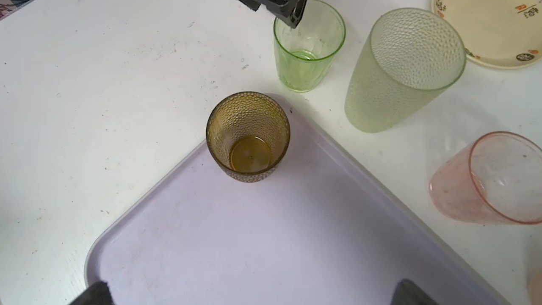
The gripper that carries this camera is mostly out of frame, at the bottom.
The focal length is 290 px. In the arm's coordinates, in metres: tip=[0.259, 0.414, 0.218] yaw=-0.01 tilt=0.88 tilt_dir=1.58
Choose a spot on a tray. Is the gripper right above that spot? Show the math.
Tray: at (288, 255)
Spot straight below the gripper: (258, 278)
Offset right in the picture ~ 0.030 m
Offset up in the picture ~ 0.019 m
Picture right, in the arm's axes = (cos(yaw), sin(yaw)) = (cos(-0.01), sin(-0.01)) = (1.000, -0.010)
Picture up, in the arm's axes = (-sin(yaw), cos(yaw)) = (0.010, 1.000)
Move = offset right * picture right + offset up * picture up = 0.030 * (1.000, -0.010) + 0.019 * (0.010, 1.000) = (0.030, 0.019) m
New position = tip + move = (0.259, 0.414) + (0.030, 0.019) = (0.289, 0.433) m
Length of the move = sqrt(0.030**2 + 0.019**2) = 0.036 m
Lined up (within 0.02 m)? 0.036 >= 0.02, so no
